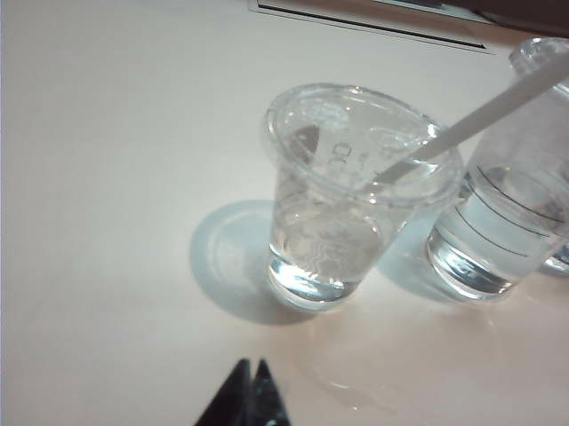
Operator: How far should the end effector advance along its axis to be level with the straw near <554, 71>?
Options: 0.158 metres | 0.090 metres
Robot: 0.090 metres
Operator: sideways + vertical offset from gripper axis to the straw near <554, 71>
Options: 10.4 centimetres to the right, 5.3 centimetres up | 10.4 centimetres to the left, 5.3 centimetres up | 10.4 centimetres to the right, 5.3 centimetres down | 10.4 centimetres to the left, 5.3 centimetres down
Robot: 10.4 centimetres to the right, 5.3 centimetres up
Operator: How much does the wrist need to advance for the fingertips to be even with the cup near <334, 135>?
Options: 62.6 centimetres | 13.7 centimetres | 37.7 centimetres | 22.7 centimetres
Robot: 13.7 centimetres
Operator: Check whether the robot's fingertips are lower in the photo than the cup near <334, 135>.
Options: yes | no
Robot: yes
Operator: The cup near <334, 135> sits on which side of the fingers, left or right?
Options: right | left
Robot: right
